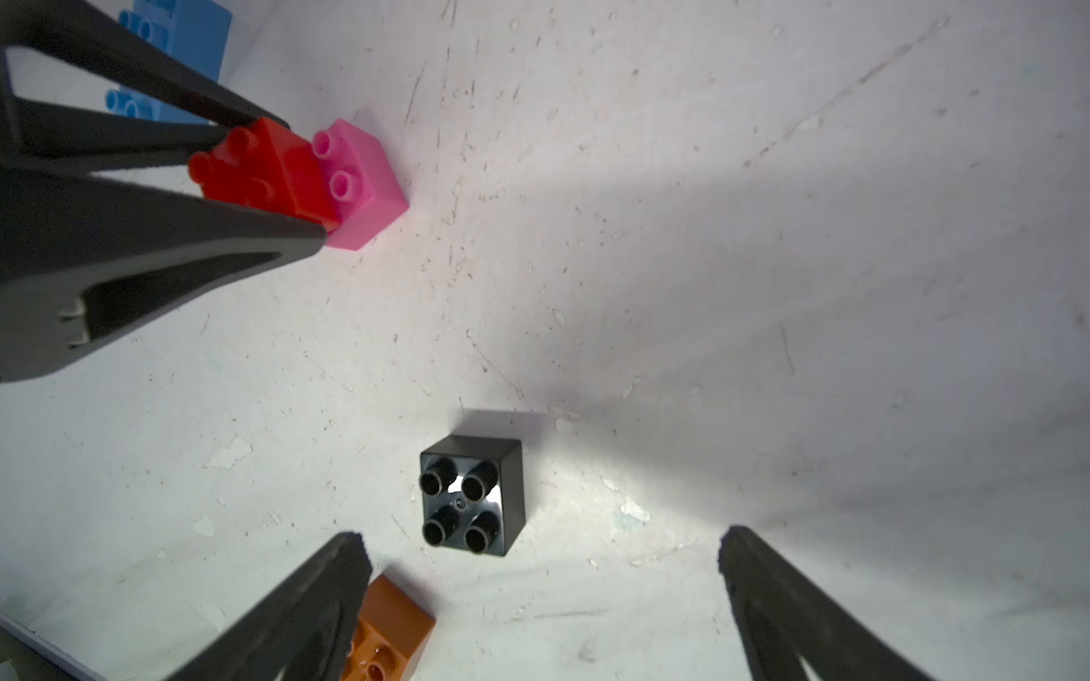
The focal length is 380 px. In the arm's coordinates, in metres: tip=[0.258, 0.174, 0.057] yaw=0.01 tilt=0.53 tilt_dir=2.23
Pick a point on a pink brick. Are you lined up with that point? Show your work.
Pink brick: pixel (357, 171)
Spot straight below the gripper: (582, 479)
Gap right in the picture: about -0.076 m
Gap up in the picture: about 0.101 m
Picture right, in the arm's axes = (cos(yaw), sin(yaw)) = (cos(0.01), sin(0.01)) = (1.000, 0.010)
Picture up, in the arm's axes = (-sin(yaw), cos(yaw)) = (-0.010, 1.000)
Move = gap right * picture right + gap up * picture up = -0.076 * (1.000, 0.010) + 0.101 * (-0.010, 1.000) = (-0.077, 0.100) m
Target = tip + move = (0.258, 0.174) + (-0.077, 0.100) = (0.181, 0.274) m
Length of the move = sqrt((-0.077)^2 + 0.100^2) = 0.126 m
Lined up (within 0.02 m)? 0.126 >= 0.02, so no
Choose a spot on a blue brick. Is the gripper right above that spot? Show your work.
Blue brick: pixel (187, 26)
Spot straight below the gripper: (582, 479)
Gap right in the picture: about -0.169 m
Gap up in the picture: about 0.170 m
Picture right, in the arm's axes = (cos(yaw), sin(yaw)) = (cos(0.01), sin(0.01)) = (1.000, 0.010)
Picture up, in the arm's axes = (-sin(yaw), cos(yaw)) = (-0.010, 1.000)
Move = gap right * picture right + gap up * picture up = -0.169 * (1.000, 0.010) + 0.170 * (-0.010, 1.000) = (-0.171, 0.168) m
Target = tip + move = (0.258, 0.174) + (-0.171, 0.168) = (0.087, 0.342) m
Length of the move = sqrt((-0.171)^2 + 0.168^2) = 0.240 m
Lined up (within 0.02 m)? 0.240 >= 0.02, so no
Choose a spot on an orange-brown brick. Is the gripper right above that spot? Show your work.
Orange-brown brick: pixel (395, 625)
Spot straight below the gripper: (582, 479)
Gap right in the picture: about -0.073 m
Gap up in the picture: about -0.061 m
Picture right, in the arm's axes = (cos(yaw), sin(yaw)) = (cos(0.01), sin(0.01)) = (1.000, 0.010)
Picture up, in the arm's axes = (-sin(yaw), cos(yaw)) = (-0.010, 1.000)
Move = gap right * picture right + gap up * picture up = -0.073 * (1.000, 0.010) + (-0.061) * (-0.010, 1.000) = (-0.072, -0.062) m
Target = tip + move = (0.258, 0.174) + (-0.072, -0.062) = (0.186, 0.112) m
Length of the move = sqrt((-0.072)^2 + (-0.062)^2) = 0.095 m
Lined up (within 0.02 m)? 0.095 >= 0.02, so no
